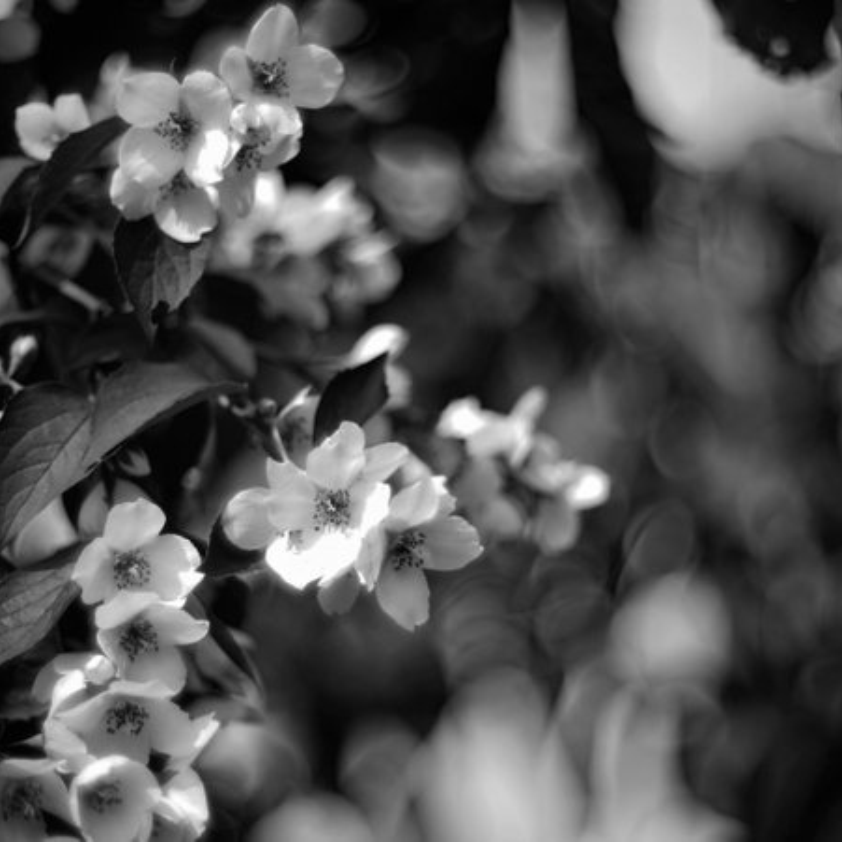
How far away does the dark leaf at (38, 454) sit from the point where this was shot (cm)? approx. 41.7 cm
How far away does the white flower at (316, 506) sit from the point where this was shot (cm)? approx. 42.3 cm
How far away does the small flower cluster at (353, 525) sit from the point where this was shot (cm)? approx. 42.5 cm
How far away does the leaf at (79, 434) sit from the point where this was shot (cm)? approx. 42.1 cm
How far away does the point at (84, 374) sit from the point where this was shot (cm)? approx. 45.6 cm
